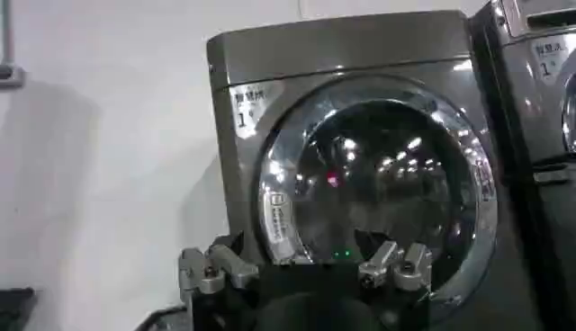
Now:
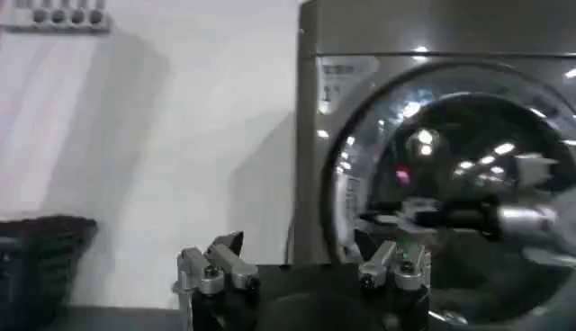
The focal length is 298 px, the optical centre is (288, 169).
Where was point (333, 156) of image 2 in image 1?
[257, 177]
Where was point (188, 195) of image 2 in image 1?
[136, 239]
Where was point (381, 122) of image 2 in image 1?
[292, 139]
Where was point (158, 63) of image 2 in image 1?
[84, 110]
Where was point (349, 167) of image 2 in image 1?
[271, 184]
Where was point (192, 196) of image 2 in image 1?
[140, 239]
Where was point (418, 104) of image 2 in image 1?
[323, 117]
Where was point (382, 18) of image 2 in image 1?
[280, 46]
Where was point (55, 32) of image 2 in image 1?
out of view
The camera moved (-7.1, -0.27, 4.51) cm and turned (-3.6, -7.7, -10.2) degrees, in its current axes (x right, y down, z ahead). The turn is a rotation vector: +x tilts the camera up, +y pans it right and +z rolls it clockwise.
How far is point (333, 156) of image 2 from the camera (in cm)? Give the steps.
Same point in image 1: (257, 177)
Lens distortion: small
With the camera's turn undone = (257, 177) rotated by (3.6, 7.7, 10.2) degrees = (298, 156)
Parallax in x = 298 - 333 = -35 px
Pixels from centre = 298 - 288 = 10 px
Depth = (focal length · move right - pixels from centre · move ahead) / parallax = (298 · (-7.1) - 10 · 4.51) / (-35) = (-2115.8 - 45.1) / (-35) = -2160.9 / (-35) = 61.7 cm
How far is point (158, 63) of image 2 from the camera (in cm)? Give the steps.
Same point in image 1: (84, 110)
Lens distortion: small
With the camera's turn undone = (84, 110) rotated by (3.6, 7.7, 10.2) degrees = (149, 66)
Parallax in x = 149 - 158 = -9 px, too small to triangulate
Estimated depth ≈ 149.1 cm
